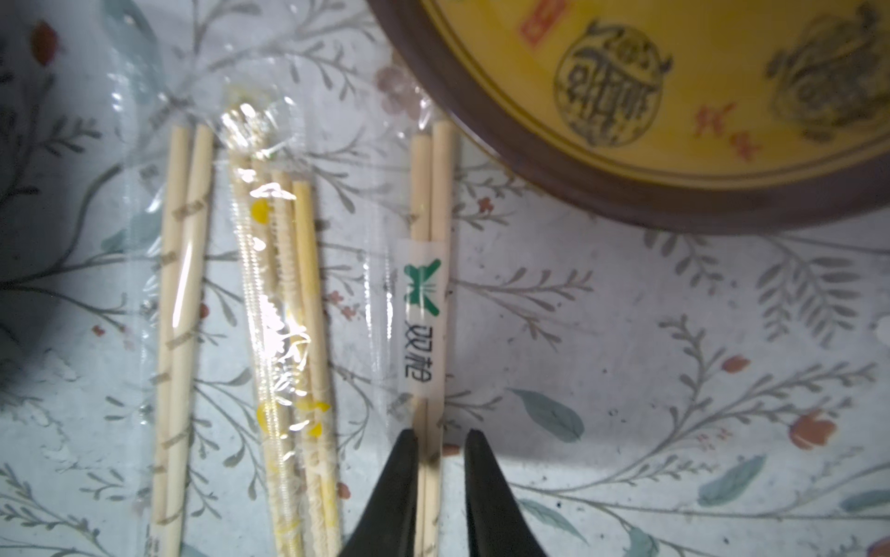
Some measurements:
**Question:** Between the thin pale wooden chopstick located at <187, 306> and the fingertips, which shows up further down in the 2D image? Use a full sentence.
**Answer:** The fingertips are further down in the 2D image.

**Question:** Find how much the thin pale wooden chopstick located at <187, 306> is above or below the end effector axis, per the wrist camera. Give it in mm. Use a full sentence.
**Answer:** In the wrist camera image, the vertical offset of the thin pale wooden chopstick located at <187, 306> from the gripper's pointing line is 37 millimeters up.

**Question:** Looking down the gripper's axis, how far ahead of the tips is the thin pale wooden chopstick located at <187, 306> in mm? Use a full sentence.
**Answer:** The approach depth from the fingertips to the thin pale wooden chopstick located at <187, 306> is about 17 millimeters.

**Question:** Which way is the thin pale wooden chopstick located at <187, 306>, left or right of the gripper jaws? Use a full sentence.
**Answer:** Aligning the TCP with the thin pale wooden chopstick located at <187, 306> requires a shift to the left.

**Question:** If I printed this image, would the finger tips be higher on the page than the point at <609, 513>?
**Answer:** Yes.

